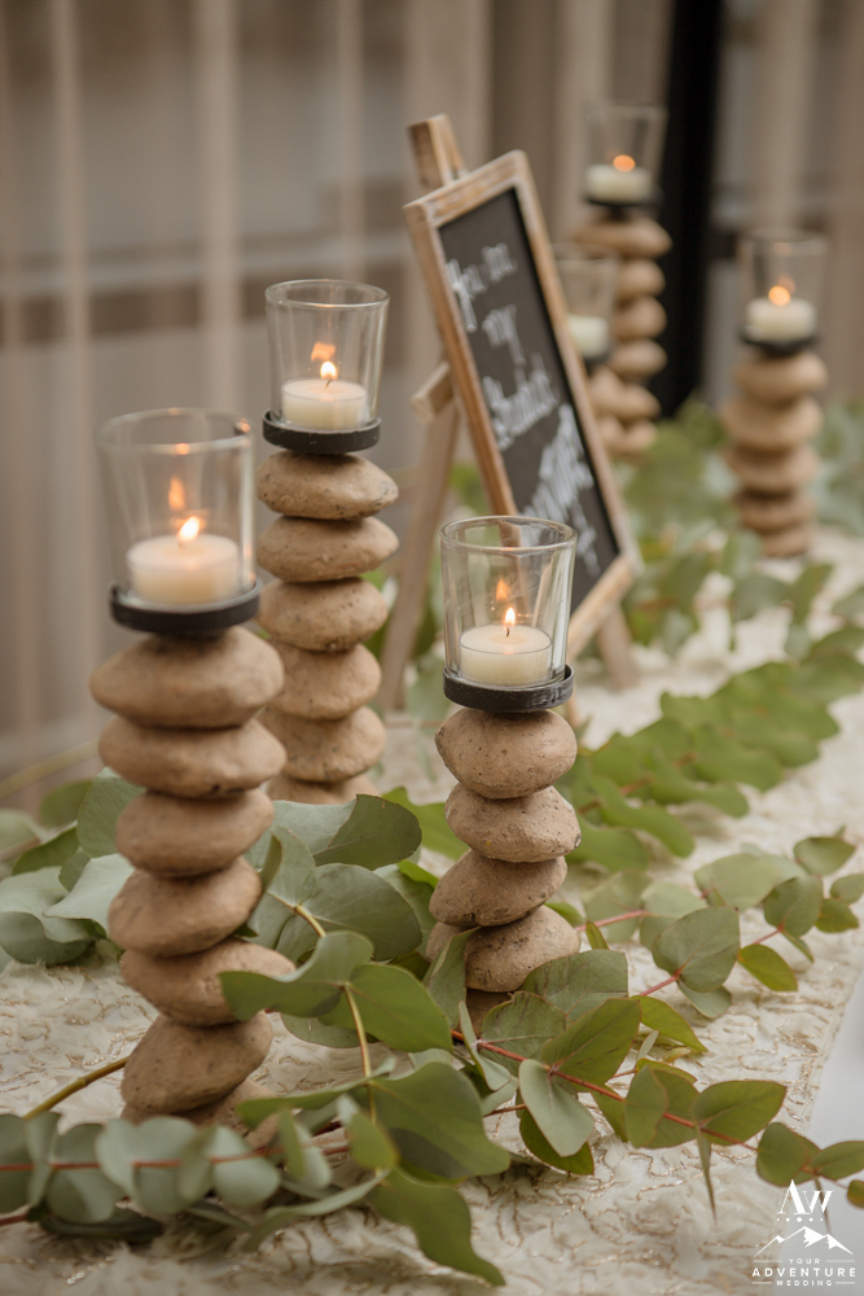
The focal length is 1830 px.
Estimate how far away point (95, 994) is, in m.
0.778
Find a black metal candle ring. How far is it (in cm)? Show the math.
Location: (184, 616)
Edges: (113, 616), (255, 613)
Span in pixels = sqrt((255 - 113)^2 + (616 - 613)^2) = 142 px
Real span: about 4.8 cm
Distance from the camera = focal length * real span / span in pixels = 1830 * 4.8 / 142 = 61.9 cm
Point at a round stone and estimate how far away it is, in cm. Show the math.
Location: (189, 681)
Edges: (90, 687), (281, 673)
Span in pixels = sqrt((281 - 90)^2 + (687 - 673)^2) = 192 px
Real span: about 6.6 cm
Distance from the camera = focal length * real span / span in pixels = 1830 * 6.6 / 192 = 62.9 cm
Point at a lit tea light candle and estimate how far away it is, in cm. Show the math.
Location: (184, 568)
Edges: (128, 569), (238, 564)
Span in pixels = sqrt((238 - 128)^2 + (569 - 564)^2) = 110 px
Real span: about 3.8 cm
Distance from the camera = focal length * real span / span in pixels = 1830 * 3.8 / 110 = 63.2 cm
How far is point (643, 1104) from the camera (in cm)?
64.7
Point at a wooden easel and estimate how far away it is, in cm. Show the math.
Location: (435, 482)
Edges: (409, 130), (575, 721)
Span in pixels = sqrt((575 - 409)^2 + (721 - 130)^2) = 614 px
Real span: about 34.0 cm
Distance from the camera = focal length * real span / span in pixels = 1830 * 34.0 / 614 = 101.3 cm
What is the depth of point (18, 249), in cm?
138.7
